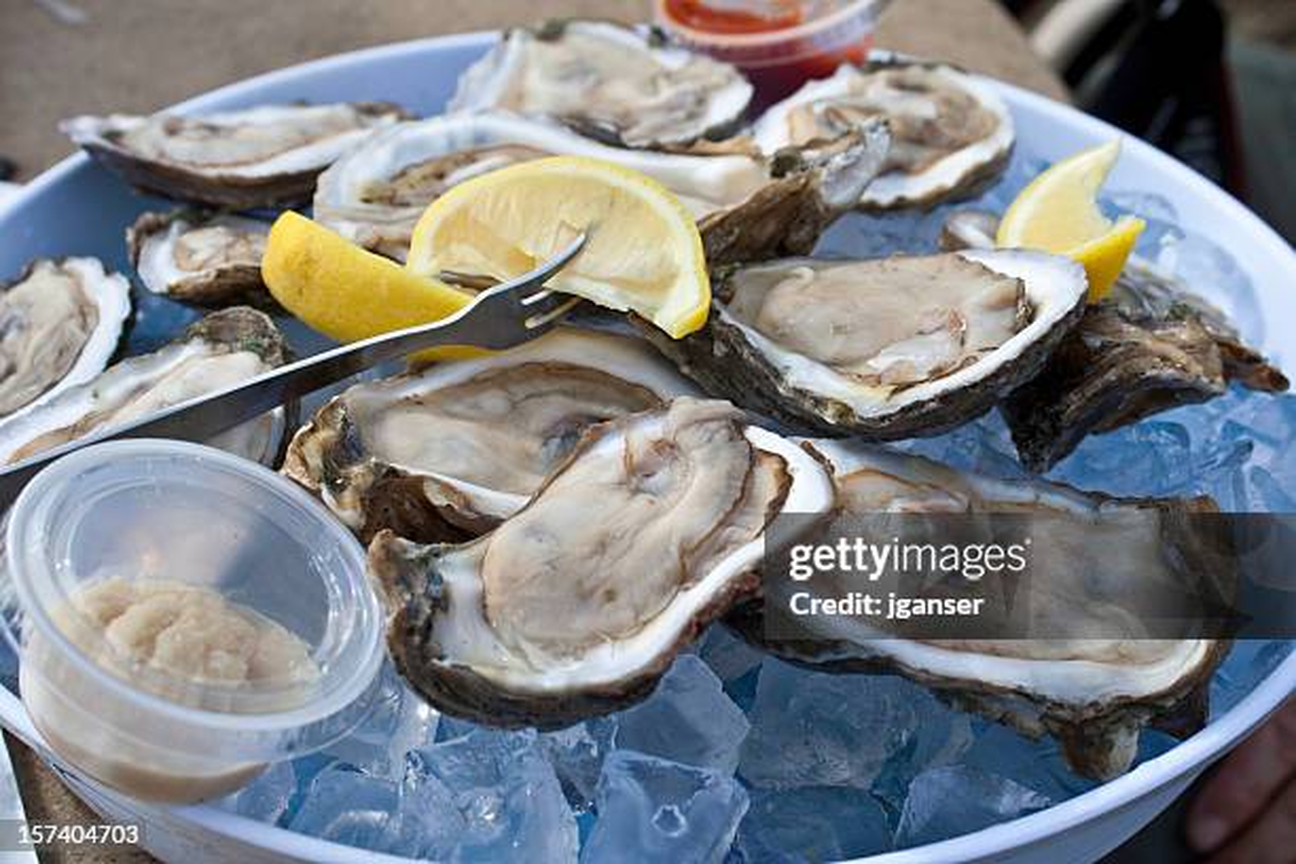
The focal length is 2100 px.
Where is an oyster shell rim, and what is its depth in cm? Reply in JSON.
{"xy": [615, 682], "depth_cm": 32.7}
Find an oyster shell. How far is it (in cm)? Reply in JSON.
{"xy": [505, 138], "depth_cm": 44.8}
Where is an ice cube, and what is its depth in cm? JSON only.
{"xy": [824, 727], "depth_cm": 36.6}
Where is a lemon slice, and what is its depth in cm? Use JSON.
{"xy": [553, 214], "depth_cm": 39.8}
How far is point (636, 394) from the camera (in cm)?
39.1
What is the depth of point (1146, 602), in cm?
36.5
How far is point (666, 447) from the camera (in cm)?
35.8
